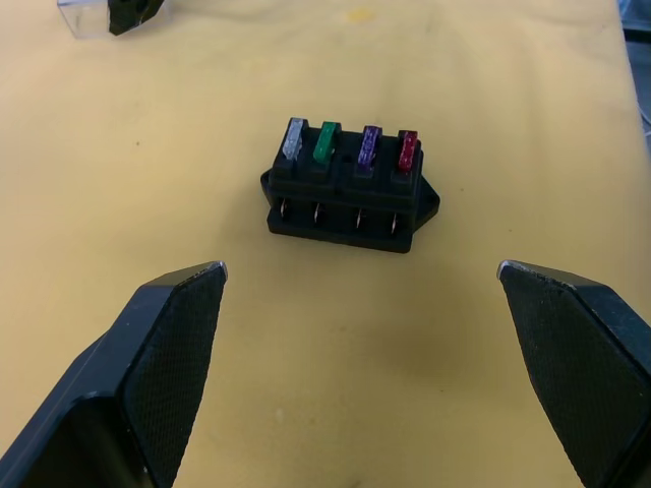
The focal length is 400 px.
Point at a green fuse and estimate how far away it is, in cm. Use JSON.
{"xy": [323, 149], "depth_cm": 15.6}
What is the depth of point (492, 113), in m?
0.210
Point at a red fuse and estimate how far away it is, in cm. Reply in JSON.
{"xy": [405, 162], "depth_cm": 14.9}
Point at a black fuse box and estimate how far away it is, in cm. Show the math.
Pixel: (353, 188)
Edge pixels: (343, 243), (358, 132)
Size in pixels = sqrt((358 - 343)**2 + (243 - 132)**2) = 112 px
True size ~ 4.7 cm
Distance from the camera = focal length * true size / size in pixels = 400 * 4.7 / 112 = 16.8 cm
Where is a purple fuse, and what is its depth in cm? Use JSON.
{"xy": [371, 132], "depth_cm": 15.6}
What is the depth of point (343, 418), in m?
0.135
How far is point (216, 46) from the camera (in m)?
0.243
